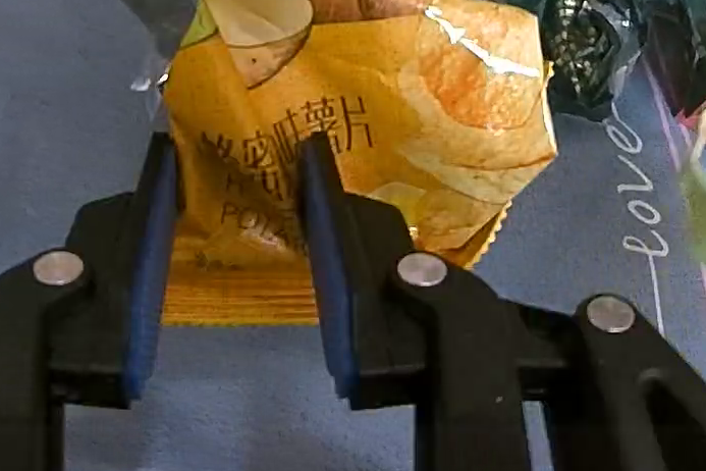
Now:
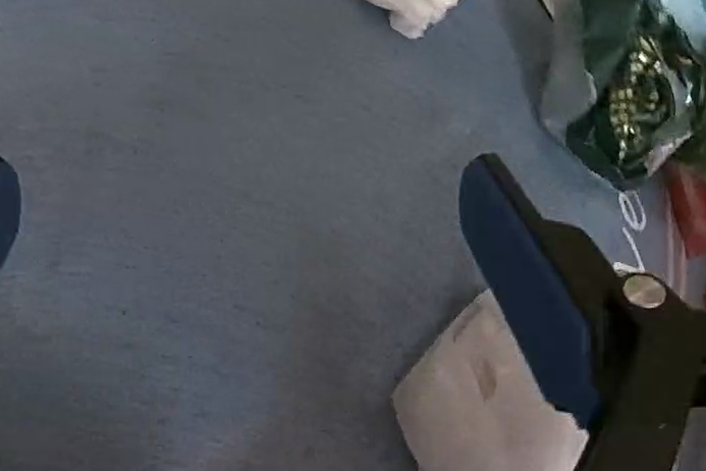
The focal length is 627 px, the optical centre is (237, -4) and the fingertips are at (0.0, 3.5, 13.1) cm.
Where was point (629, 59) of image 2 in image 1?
[555, 8]
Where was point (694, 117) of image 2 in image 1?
[639, 37]
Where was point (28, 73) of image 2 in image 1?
[69, 153]
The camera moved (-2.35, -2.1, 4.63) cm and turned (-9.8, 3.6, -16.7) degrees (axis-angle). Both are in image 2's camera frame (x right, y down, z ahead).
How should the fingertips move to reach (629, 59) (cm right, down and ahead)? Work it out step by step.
In image 1: (555, 8)
Lens distortion: too large to triangulate
Estimated depth ≈ 17.8 cm
Right of the camera ≈ 13.0 cm
Down from the camera ≈ 2.1 cm
From the fingertips = (right, down, depth) − fingertips = (13.0, 2.1, 17.8) − (0.0, 3.5, 13.1) = (13.0, -1.4, 4.7) cm
Between the fingers? no
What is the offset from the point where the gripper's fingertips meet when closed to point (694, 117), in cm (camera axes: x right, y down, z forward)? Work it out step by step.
In image 1: (639, 37)
Lens distortion: too large to triangulate
Estimated depth ≈ 17.9 cm
Right of the camera ≈ 16.5 cm
Down from the camera ≈ 4.4 cm
From the fingertips = (right, down, depth) − fingertips = (16.5, 4.4, 17.9) − (0.0, 3.5, 13.1) = (16.5, 0.9, 4.8) cm
Between the fingers? no
